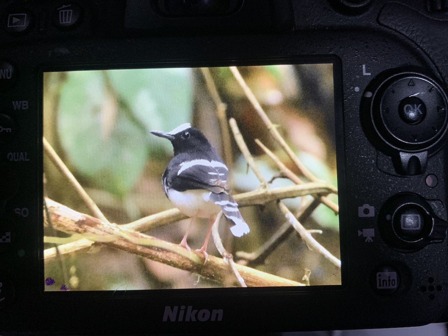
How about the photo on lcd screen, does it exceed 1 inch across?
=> Yes
